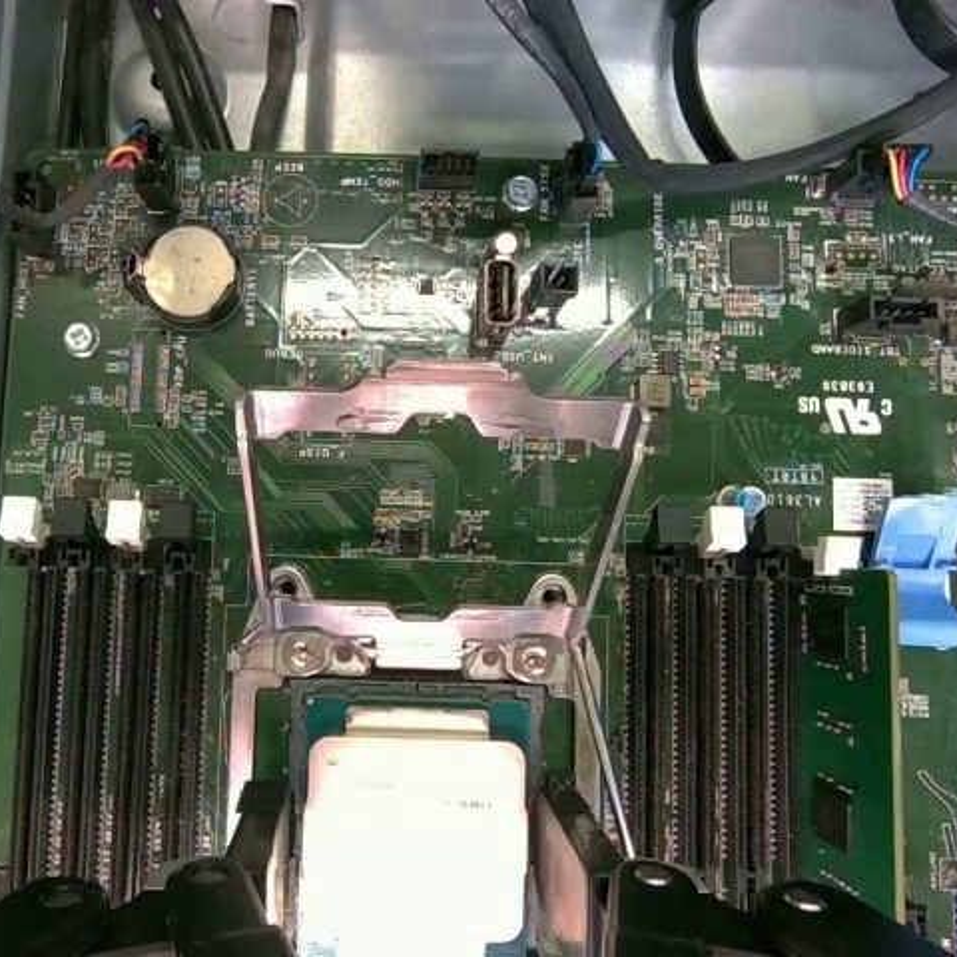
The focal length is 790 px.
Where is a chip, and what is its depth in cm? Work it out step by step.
Position in the image: (754, 254)
Opposite edges: (728, 261), (780, 261)
Span in pixels = 780 - 728 = 52 px
True span: about 1.1 cm
Depth = focal length * true span / span in pixels = 790 * 1.1 / 52 = 16.7 cm
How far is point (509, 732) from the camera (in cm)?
15.7
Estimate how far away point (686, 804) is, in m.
0.16
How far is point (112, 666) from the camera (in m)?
0.16
